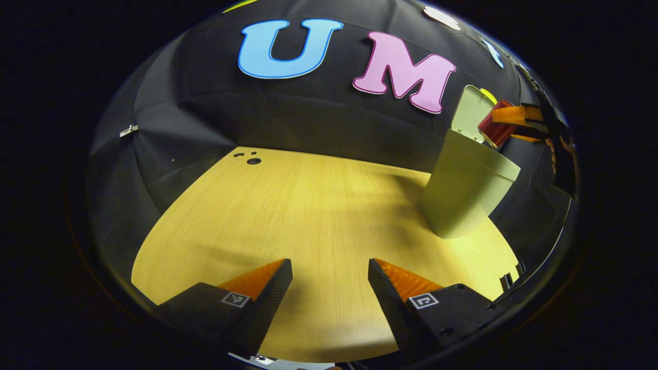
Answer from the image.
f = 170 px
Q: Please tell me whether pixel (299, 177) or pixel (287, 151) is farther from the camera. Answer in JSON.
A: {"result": "pixel (287, 151)"}
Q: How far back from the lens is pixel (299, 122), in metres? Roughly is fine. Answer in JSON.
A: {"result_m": 0.54}
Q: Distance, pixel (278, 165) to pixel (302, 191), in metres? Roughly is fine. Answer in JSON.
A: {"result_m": 0.18}
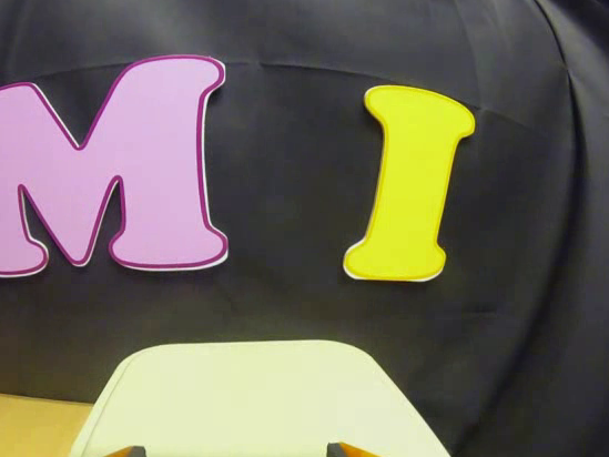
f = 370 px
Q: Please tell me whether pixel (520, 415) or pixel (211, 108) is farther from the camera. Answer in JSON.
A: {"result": "pixel (520, 415)"}
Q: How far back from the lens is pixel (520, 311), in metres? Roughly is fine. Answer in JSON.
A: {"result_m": 0.55}
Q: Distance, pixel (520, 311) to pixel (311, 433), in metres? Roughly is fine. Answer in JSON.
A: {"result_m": 0.55}
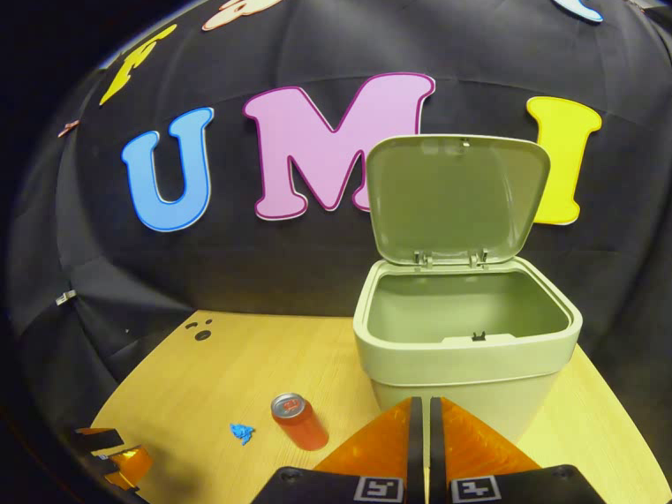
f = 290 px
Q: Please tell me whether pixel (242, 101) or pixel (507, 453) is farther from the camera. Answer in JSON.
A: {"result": "pixel (242, 101)"}
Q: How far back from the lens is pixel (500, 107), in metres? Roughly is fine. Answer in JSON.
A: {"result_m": 0.37}
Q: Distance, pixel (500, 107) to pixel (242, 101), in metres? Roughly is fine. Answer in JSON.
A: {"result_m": 0.48}
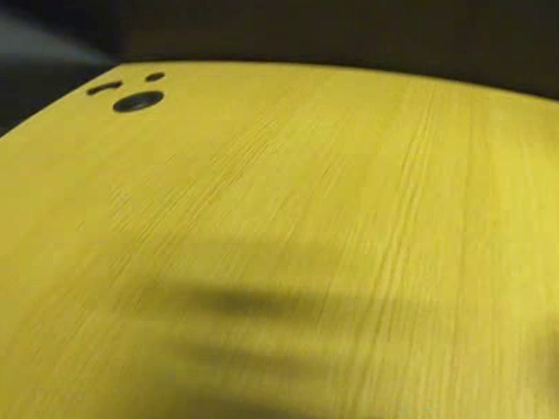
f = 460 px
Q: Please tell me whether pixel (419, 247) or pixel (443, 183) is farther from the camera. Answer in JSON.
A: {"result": "pixel (443, 183)"}
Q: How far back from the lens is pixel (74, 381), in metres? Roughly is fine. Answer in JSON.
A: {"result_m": 0.18}
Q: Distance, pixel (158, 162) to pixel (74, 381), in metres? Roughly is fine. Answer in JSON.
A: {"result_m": 0.20}
